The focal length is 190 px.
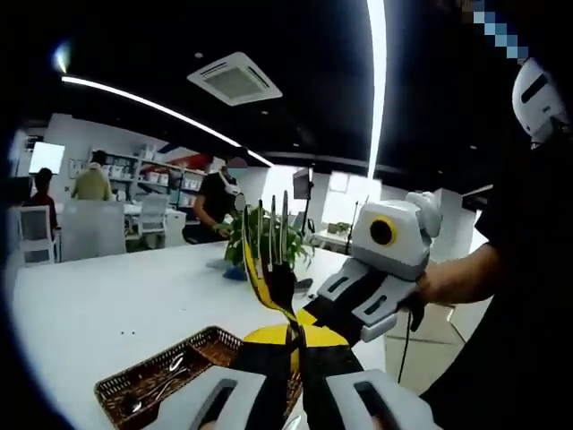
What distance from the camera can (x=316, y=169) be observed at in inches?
226.26

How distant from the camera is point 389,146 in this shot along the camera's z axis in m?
3.214

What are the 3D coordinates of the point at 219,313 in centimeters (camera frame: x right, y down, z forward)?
(-24.5, 25.0, 51.9)

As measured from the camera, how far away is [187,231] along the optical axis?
5.215ft

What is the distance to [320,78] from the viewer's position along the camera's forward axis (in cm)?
179.6

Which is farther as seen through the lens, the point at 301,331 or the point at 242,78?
the point at 242,78

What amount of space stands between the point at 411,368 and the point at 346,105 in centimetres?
335.5

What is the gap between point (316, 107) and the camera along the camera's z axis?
259.1 centimetres

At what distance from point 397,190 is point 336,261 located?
14.467 ft

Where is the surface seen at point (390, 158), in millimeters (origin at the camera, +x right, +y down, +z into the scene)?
(2138, -1754, 3752)

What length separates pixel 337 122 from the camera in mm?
2923

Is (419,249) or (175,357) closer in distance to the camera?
(419,249)

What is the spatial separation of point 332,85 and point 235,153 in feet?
5.548

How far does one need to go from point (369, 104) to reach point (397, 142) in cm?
121.6

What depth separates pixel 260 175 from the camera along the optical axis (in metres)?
6.049

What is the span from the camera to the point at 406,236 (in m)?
0.138

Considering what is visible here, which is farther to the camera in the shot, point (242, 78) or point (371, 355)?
point (242, 78)
